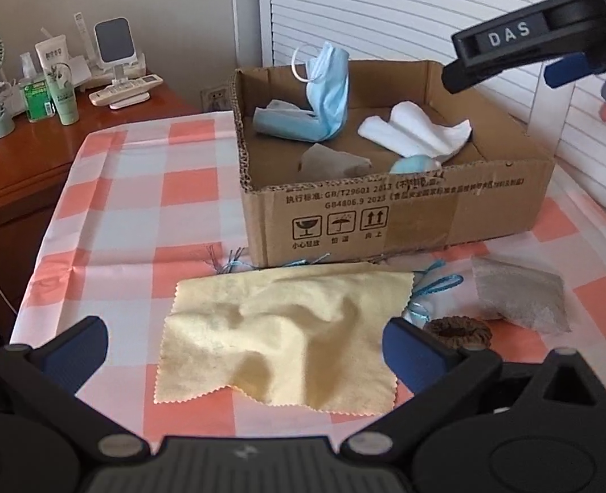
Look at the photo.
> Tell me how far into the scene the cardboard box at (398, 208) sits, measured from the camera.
29.5 cm
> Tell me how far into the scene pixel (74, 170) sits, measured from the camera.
43.1 cm
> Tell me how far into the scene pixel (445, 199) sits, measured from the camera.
29.8 cm
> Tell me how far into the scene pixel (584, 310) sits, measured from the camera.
28.6 cm
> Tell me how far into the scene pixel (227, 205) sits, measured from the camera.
38.0 cm
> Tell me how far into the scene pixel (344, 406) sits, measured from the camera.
24.2 cm
